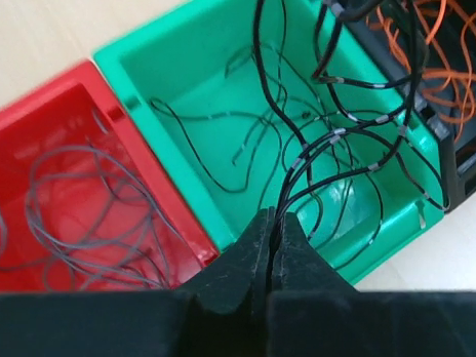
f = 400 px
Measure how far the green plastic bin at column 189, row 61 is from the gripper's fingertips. 14.0 cm
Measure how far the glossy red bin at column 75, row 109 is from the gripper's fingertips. 13.6 cm
